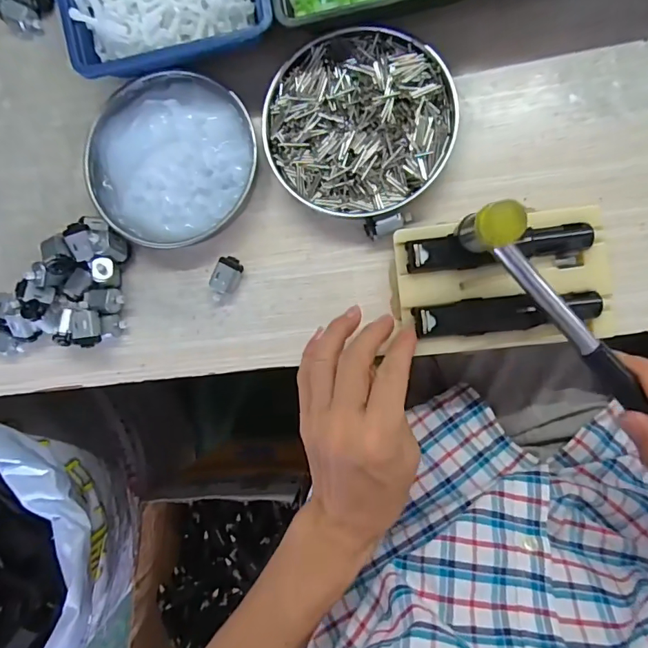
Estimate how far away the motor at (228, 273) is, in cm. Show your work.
Edges: (235, 257), (218, 294)
Actual size: about 3.1 cm
Apparent size = sqrt((235 - 218)^2 + (294 - 257)^2) = 41 px
Focal length: about 460 px
Depth = focal length * actual size / apparent size = 460 * 3.1 / 41 = 34.8 cm
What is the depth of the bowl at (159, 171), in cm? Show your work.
Edges: (169, 70), (169, 249)
Actual size: about 13.9 cm
Apparent size = 249 - 70 = 179 px
Depth = focal length * actual size / apparent size = 460 * 13.9 / 179 = 35.7 cm
